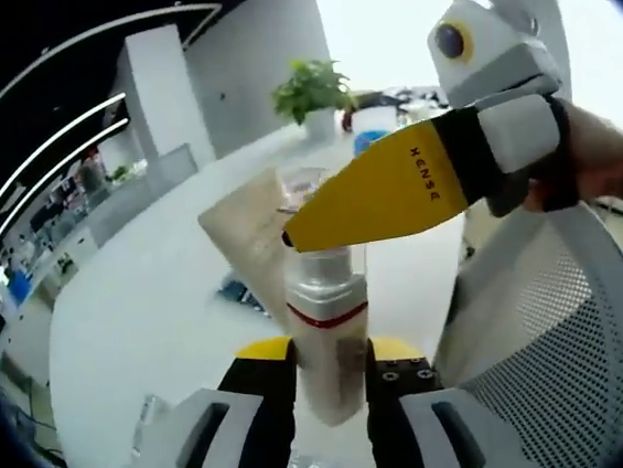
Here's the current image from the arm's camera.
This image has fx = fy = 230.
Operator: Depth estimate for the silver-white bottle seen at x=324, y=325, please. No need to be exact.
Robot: It's roughly 8 cm from the lens.
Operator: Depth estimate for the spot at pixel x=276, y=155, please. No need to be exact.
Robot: It's roughly 89 cm from the lens.
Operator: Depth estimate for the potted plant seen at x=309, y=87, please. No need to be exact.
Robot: It's roughly 79 cm from the lens.
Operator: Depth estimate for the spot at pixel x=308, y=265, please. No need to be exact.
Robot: It's roughly 8 cm from the lens.
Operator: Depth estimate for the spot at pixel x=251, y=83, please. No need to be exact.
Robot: It's roughly 231 cm from the lens.
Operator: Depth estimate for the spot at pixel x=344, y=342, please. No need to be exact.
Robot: It's roughly 9 cm from the lens.
